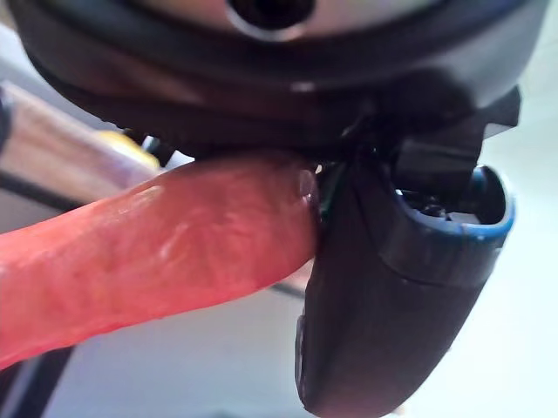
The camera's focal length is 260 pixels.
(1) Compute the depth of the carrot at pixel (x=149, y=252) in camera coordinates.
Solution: about 7.1 centimeters
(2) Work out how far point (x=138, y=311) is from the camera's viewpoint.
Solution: about 7.5 centimeters
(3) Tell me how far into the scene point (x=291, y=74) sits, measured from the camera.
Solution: about 4.2 centimeters
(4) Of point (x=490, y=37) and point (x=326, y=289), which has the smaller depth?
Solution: point (x=490, y=37)
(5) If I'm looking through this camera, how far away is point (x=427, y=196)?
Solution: about 5.3 centimeters
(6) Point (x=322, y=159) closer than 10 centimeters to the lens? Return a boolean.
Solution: true
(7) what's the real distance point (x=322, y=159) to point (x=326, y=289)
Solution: about 3.3 centimeters
